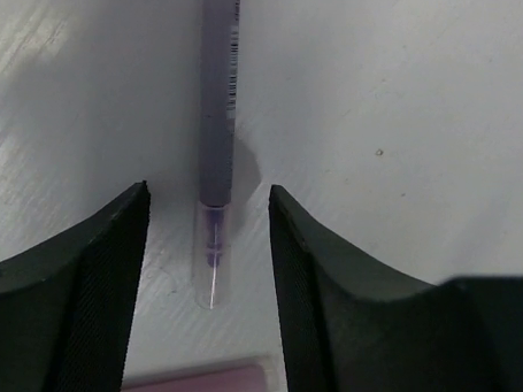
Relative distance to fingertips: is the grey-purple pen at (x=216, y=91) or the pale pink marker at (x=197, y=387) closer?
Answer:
the grey-purple pen
